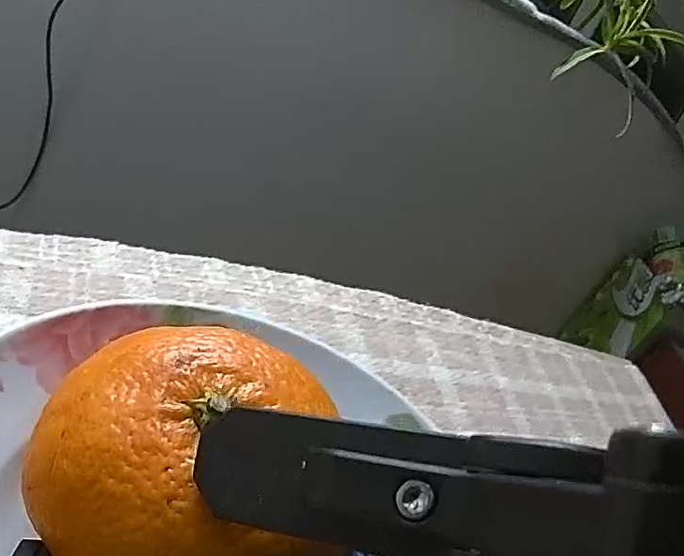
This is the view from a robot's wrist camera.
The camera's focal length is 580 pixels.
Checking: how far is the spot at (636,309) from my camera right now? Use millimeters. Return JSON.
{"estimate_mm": 808}
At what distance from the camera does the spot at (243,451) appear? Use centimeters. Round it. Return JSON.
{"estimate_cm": 9}
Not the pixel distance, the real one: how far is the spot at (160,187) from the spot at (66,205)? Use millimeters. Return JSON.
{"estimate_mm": 93}
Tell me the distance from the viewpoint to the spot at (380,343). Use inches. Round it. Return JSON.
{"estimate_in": 11}
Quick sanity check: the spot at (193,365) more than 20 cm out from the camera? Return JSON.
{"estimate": false}
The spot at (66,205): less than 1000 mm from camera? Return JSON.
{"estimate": true}
